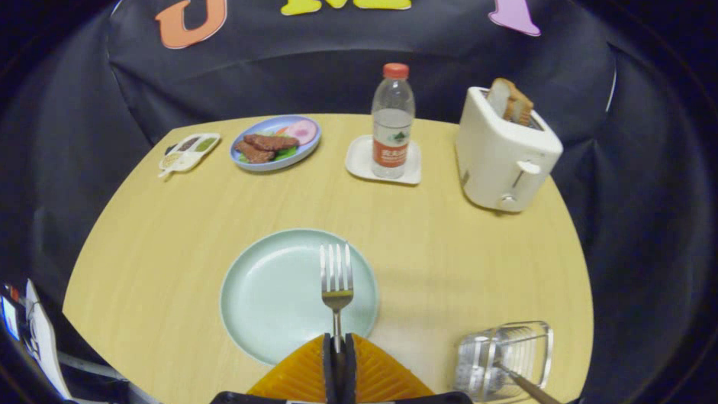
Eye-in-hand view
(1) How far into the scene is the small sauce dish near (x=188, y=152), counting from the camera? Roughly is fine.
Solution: 0.52 m
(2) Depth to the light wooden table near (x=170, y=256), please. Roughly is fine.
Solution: 0.33 m
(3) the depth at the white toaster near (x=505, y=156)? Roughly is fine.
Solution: 0.29 m
